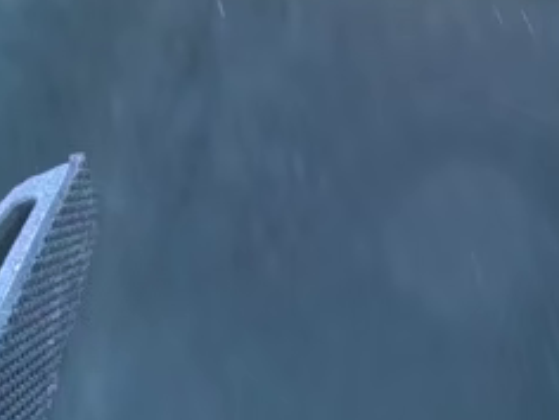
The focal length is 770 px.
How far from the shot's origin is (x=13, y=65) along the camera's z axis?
397 mm

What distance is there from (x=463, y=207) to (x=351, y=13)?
0.117m

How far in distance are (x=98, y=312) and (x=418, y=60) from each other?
206mm

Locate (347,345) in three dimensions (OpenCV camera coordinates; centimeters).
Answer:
(3.3, 6.6, 37.5)

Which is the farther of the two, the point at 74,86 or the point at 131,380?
the point at 74,86

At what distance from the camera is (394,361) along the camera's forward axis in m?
0.373

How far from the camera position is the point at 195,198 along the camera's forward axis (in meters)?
0.387

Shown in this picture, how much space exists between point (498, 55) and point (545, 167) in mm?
64

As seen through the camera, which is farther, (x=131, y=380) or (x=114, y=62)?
(x=114, y=62)

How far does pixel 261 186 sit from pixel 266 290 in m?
0.052

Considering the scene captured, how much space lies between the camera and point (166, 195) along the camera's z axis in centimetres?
38.7

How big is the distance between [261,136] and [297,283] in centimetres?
7.6

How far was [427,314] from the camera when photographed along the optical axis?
1.238ft

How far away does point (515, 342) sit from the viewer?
37.5 cm

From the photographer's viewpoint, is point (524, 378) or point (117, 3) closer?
point (524, 378)

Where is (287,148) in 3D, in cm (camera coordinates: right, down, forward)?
(0.5, -3.1, 39.1)

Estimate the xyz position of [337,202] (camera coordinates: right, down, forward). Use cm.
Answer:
(3.0, -0.3, 38.7)

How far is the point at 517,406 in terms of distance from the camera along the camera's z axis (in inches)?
14.57

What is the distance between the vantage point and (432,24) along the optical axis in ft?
1.324

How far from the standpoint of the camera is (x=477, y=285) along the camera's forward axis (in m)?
0.380

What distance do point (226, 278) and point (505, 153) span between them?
15.6cm
